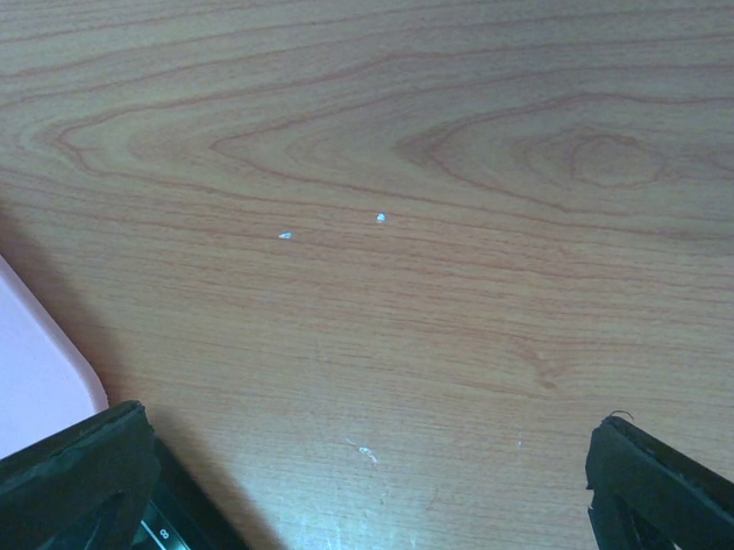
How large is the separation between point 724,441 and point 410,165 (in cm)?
13.6

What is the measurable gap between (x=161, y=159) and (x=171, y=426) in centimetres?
10.4

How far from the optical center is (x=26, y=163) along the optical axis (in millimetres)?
185

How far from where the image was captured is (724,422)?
14.4 cm

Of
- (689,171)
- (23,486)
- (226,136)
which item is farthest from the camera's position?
(226,136)

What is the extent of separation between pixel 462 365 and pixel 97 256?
0.148m

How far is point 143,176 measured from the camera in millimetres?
176

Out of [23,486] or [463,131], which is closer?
[23,486]

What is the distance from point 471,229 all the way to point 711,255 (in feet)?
0.248

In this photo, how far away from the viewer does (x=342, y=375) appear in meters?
0.165

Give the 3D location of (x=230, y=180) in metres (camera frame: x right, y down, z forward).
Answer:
(-0.051, -0.035, 0.169)

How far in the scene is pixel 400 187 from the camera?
0.159 metres

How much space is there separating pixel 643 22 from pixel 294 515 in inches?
8.19

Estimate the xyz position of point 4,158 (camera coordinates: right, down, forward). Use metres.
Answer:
(-0.149, -0.048, 0.186)

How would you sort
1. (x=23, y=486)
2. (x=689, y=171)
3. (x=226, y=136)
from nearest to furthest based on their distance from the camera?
(x=23, y=486) → (x=689, y=171) → (x=226, y=136)

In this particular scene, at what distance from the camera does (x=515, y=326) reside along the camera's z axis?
0.506 feet

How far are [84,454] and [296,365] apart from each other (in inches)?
3.88

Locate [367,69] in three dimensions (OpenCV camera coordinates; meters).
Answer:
(0.000, -0.072, 0.159)

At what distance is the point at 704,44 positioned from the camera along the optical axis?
140mm

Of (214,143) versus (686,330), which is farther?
(214,143)

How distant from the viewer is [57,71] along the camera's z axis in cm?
18.0

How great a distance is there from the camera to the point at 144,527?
163 mm

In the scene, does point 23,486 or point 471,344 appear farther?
point 471,344
